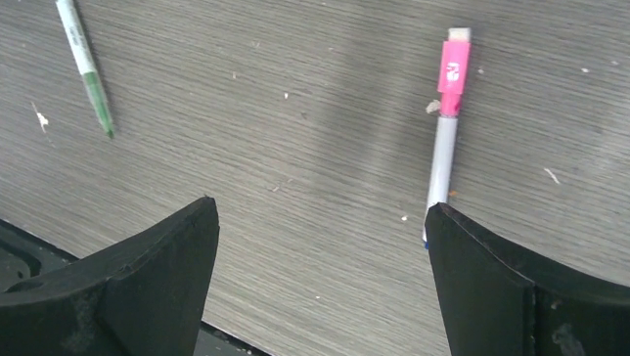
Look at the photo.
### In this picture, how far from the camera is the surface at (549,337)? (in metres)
Roughly 0.068 m.

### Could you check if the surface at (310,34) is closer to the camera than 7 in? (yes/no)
no

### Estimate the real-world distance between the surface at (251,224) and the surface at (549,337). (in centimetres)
It comes to 21.6 cm.

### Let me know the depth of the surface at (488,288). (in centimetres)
I'd say 9.3 cm.

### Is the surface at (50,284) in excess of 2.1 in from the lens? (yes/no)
yes

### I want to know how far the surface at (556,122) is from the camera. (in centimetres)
Maybe 19.3 cm.

